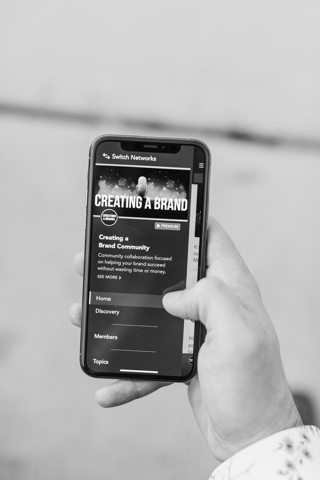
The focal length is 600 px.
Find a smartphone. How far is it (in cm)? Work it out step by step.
Position in the image: (143, 256)
Opposite edges: (134, 377), (151, 137)
Size in pixels = √((151 − 134)² + (377 − 137)²) = 241 px
Physical size ≈ 14.2 cm
Depth = focal length × physical size ÷ size in pixels = 600 × 14.2 ÷ 241 = 35.4 cm
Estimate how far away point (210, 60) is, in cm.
44.6
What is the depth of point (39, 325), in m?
0.45
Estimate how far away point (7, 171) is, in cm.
44.7
